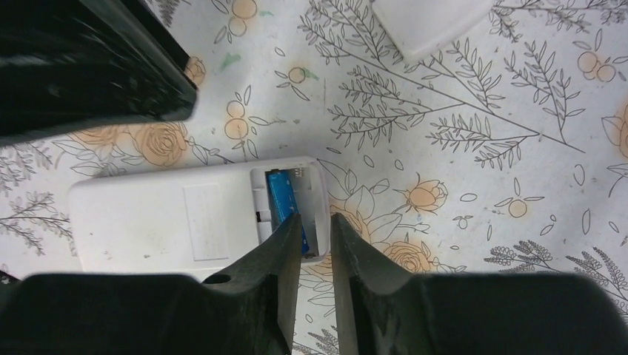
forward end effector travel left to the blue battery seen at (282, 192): 15 millimetres
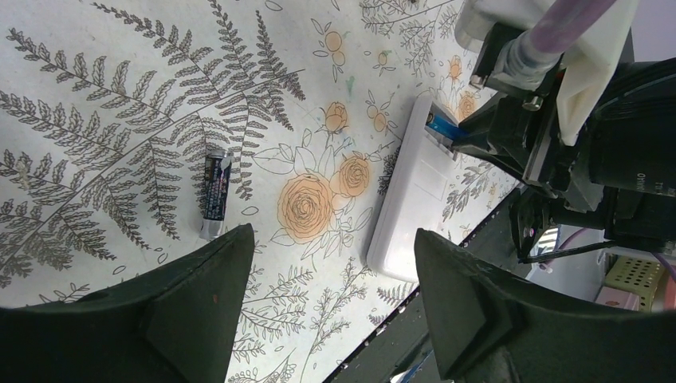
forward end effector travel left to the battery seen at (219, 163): 30 millimetres
